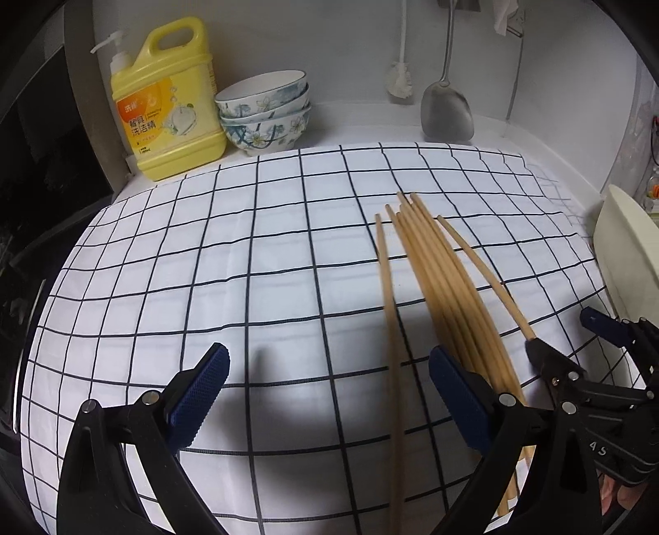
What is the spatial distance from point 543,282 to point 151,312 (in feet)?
1.047

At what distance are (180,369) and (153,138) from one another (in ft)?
0.928

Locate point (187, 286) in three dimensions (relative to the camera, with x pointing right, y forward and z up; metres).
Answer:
(-0.107, 0.168, -0.008)

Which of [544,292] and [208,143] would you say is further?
[208,143]

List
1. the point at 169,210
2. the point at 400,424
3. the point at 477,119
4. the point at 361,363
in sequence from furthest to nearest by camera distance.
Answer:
the point at 477,119 > the point at 169,210 > the point at 361,363 > the point at 400,424

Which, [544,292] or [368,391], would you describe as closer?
[368,391]

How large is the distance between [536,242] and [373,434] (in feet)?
0.754

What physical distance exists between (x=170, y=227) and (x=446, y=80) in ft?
1.338

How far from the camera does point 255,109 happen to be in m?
0.218

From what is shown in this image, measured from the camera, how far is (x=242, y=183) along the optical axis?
9.29 inches

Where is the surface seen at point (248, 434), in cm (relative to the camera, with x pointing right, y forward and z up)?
(-4.2, 10.8, -8.3)

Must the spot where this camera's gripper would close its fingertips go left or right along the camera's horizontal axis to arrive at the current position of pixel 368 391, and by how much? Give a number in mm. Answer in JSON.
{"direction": "right", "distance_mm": 21}

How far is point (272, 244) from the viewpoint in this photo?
0.189 meters

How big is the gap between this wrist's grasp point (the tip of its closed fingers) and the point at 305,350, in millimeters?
17

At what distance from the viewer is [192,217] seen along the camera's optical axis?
215 millimetres

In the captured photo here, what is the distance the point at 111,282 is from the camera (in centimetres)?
17.1

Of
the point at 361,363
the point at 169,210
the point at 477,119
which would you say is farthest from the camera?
the point at 477,119

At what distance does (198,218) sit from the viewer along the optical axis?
214mm

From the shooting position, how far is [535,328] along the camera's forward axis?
13.6cm

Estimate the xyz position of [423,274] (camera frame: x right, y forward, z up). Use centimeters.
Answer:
(6.5, 16.6, 0.1)

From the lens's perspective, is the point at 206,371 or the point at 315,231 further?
the point at 315,231

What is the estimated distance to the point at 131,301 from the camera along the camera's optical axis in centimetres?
16.0

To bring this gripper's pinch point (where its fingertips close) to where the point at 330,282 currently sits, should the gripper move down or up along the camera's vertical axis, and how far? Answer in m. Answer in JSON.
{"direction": "up", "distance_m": 0.030}

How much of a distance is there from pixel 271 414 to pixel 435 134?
0.373m

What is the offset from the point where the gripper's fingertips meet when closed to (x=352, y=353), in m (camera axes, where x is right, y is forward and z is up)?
(0.013, 0.007, -0.010)

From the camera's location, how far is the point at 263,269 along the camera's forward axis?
175mm

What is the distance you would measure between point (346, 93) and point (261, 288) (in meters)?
0.333
